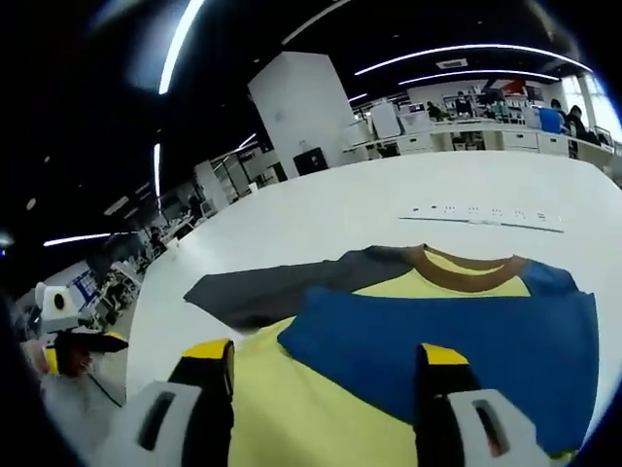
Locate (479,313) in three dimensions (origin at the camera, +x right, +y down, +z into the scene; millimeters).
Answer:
(130, 54, 125)

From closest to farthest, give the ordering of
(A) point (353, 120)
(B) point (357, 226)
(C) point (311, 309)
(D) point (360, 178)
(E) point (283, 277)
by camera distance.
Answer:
(C) point (311, 309), (E) point (283, 277), (B) point (357, 226), (D) point (360, 178), (A) point (353, 120)

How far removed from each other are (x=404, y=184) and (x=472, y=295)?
0.384 m

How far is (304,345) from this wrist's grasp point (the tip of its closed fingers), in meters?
0.061

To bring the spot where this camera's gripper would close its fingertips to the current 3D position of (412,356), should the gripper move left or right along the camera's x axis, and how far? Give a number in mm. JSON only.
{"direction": "right", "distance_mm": 56}

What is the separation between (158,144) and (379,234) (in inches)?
186.52

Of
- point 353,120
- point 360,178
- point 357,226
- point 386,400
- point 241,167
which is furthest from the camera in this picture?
point 241,167

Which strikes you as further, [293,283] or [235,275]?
[235,275]

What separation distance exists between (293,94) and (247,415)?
2.978m

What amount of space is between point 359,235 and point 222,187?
5.768m

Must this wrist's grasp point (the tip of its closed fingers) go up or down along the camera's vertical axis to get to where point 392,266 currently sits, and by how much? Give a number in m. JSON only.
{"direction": "up", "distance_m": 0.034}

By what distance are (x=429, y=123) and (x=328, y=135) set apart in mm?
1278

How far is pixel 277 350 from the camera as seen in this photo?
0.180 metres

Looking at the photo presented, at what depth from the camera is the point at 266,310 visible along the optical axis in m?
0.238

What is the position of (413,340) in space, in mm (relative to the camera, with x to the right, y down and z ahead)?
(72, 72, 138)

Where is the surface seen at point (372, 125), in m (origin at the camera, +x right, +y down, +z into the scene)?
(0.573, -1.362, 1.956)

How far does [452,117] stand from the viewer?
10.715 feet

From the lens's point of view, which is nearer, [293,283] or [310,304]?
[310,304]

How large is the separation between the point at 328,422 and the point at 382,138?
2.321 metres

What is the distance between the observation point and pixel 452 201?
0.303 meters

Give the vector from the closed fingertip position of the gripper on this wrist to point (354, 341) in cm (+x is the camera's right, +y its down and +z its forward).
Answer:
(1.6, 2.3, 3.1)

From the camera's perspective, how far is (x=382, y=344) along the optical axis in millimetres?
146

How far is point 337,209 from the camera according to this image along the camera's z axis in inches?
18.52

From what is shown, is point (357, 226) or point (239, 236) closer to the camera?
point (357, 226)

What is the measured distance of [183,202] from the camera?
461.7 centimetres

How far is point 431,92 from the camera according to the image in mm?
3856

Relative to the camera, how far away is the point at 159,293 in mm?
453
